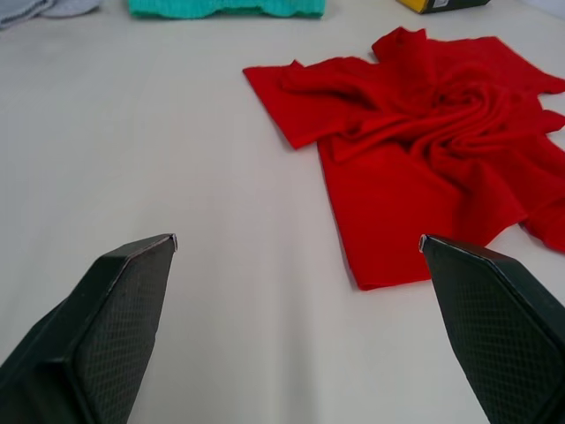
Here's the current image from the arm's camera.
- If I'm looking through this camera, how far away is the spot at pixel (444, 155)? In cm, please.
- 26.7 cm
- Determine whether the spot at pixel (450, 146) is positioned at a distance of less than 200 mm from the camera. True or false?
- false
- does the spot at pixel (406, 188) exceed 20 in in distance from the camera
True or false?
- false
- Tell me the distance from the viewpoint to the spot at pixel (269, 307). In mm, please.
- 179 mm
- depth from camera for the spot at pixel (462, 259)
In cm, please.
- 8.0 cm
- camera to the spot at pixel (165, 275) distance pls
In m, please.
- 0.092 m
